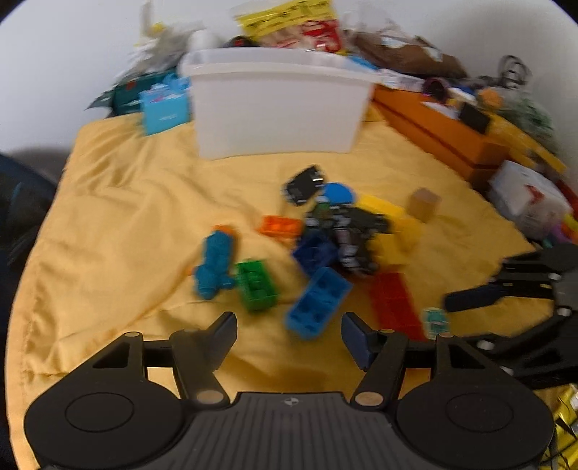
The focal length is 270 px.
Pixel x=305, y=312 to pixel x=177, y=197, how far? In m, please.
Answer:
0.186 m
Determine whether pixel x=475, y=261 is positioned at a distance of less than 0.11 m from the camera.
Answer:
no
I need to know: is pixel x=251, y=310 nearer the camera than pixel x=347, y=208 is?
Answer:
yes
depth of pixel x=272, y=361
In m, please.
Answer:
0.168 m
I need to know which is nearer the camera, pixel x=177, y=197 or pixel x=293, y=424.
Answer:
pixel x=293, y=424
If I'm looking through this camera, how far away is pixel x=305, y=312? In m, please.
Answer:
0.179 m
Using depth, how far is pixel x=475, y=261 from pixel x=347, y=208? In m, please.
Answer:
0.162 m
